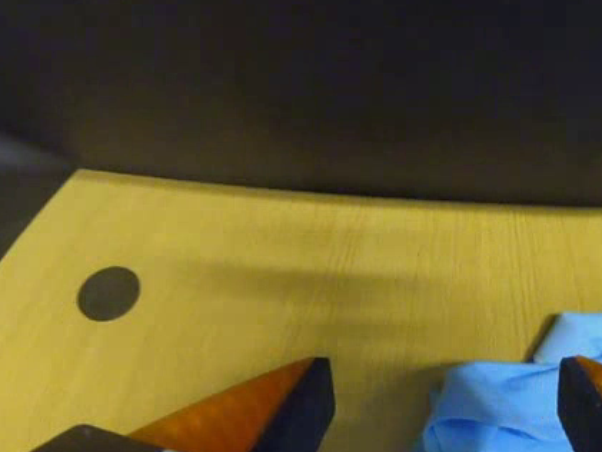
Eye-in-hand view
Operator: Farther one, the wooden table located at x=339, y=296 or point x=302, y=426? Answer in a sentence.
Robot: From the camera's viewpoint, the farther of the wooden table located at x=339, y=296 and point x=302, y=426 is the wooden table located at x=339, y=296.
Operator: Tell me the distance from the camera to point x=345, y=416. Report lengths in cm. Tell me briefly.
Robot: The distance between the lens and point x=345, y=416 is 24.0 centimeters.
Operator: Between the wooden table located at x=339, y=296 and point x=193, y=73, how far is it, in cm? Answer in a sentence.
Robot: From point x=193, y=73 to the wooden table located at x=339, y=296 it is 16.9 centimeters.
Operator: Using depth, how far is point x=452, y=245 from point x=302, y=426, in cm? Tell me briefly.
Robot: The distance separating point x=452, y=245 and point x=302, y=426 is roughly 20.6 centimeters.
Operator: Point x=318, y=149 — depth, in cm? Answer in a sentence.
Robot: Relative to the camera, point x=318, y=149 sits at a depth of 27.3 centimeters.
Operator: how far away is point x=546, y=49 from the camera in this shot
Report lengths in cm. Answer in a sentence.
Robot: The distance between the camera and point x=546, y=49 comes out to 15.9 centimeters.
Operator: Depth reading at point x=226, y=245, in cm? Answer in a sentence.
Robot: From the look of it, point x=226, y=245 is 32.8 centimeters from the camera.
